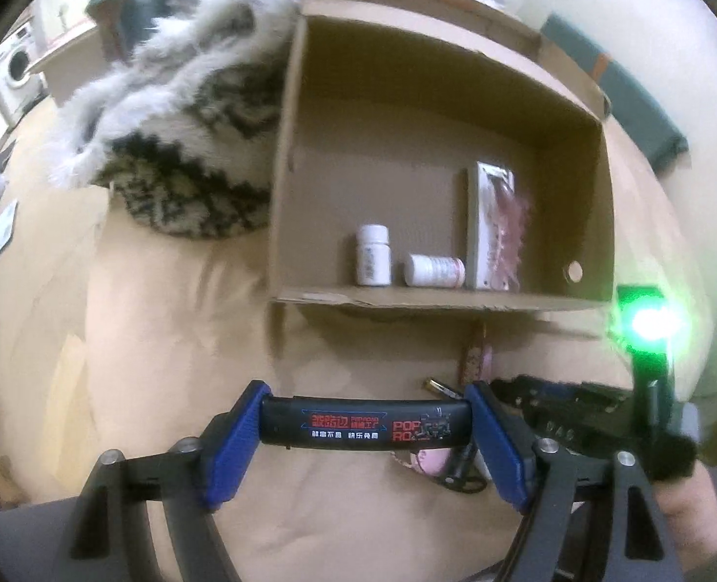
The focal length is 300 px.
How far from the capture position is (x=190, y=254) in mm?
226

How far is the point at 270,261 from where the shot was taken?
0.142 metres

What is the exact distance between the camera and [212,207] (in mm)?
225

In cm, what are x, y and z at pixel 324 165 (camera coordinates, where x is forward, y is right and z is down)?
(24.1, -3.0, -10.7)

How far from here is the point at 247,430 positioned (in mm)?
86

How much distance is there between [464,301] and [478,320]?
0.090 m

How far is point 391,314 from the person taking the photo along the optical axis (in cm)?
24.4

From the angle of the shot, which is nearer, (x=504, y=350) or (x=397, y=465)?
(x=397, y=465)

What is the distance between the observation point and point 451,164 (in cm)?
26.3

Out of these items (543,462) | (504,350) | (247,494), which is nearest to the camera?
(543,462)

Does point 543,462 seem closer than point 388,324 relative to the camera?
Yes

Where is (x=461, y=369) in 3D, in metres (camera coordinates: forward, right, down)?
(0.240, 0.088, 0.067)

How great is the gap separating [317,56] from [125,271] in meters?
0.238

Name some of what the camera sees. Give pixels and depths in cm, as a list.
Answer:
- black stick [364,427]: 9.7 cm
- box [278,176]: 13.8 cm

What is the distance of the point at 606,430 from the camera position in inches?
4.02

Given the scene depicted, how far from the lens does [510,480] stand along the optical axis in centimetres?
6.2

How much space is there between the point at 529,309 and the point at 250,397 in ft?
0.572

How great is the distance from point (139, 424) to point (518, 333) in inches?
13.64
